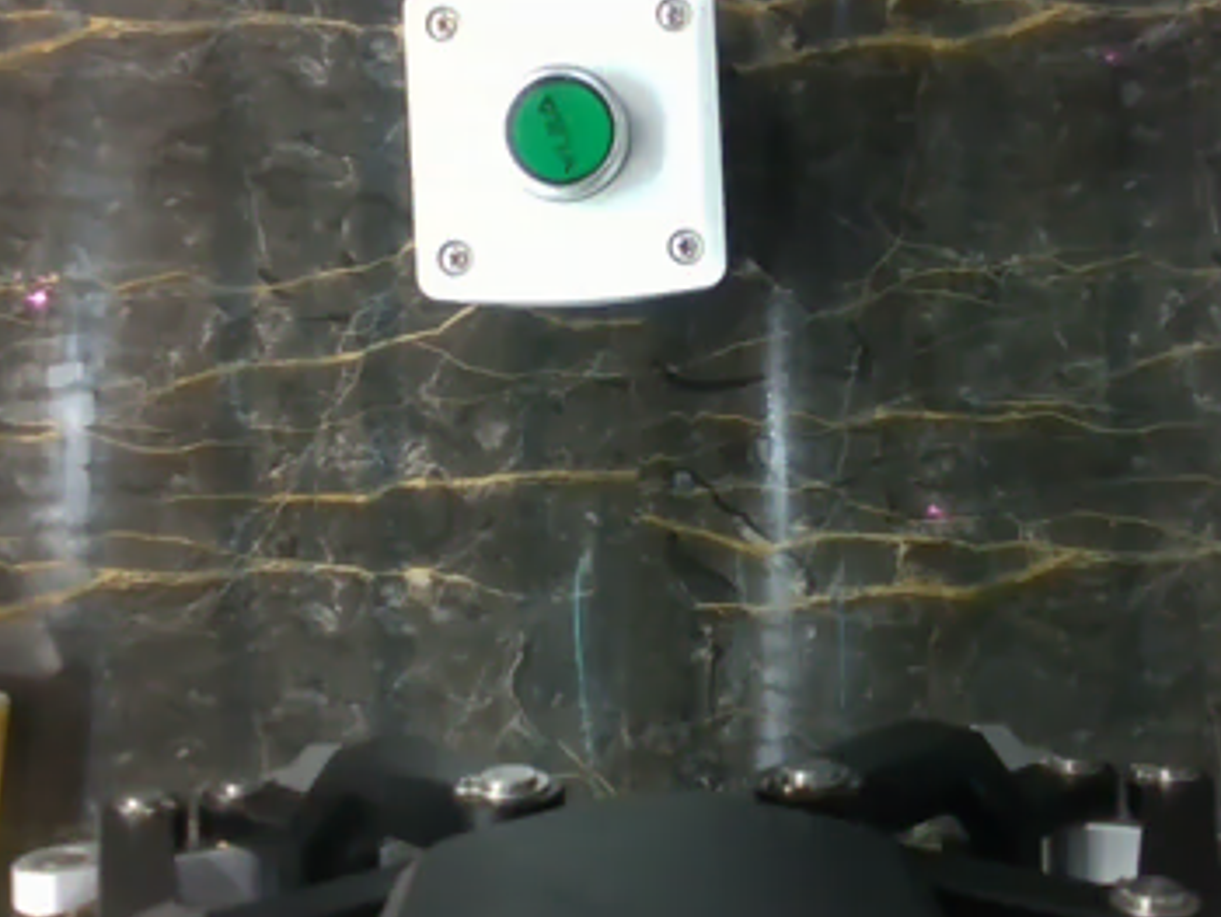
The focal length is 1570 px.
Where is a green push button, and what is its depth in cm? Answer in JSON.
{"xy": [563, 130], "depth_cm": 33.6}
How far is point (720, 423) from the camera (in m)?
0.421
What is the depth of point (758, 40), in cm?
42.2
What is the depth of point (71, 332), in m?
0.419
